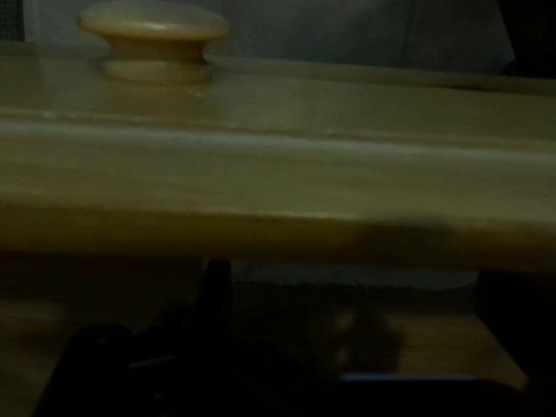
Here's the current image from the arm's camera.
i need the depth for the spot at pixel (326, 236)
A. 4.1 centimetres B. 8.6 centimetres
B
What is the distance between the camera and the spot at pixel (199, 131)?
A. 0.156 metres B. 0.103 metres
B
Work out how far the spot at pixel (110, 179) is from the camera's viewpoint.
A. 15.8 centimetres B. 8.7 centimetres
B
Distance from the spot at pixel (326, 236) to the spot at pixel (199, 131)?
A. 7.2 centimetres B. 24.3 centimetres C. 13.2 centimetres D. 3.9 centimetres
D
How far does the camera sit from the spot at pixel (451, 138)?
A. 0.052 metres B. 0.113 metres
B
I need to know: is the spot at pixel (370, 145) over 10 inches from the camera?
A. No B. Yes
A
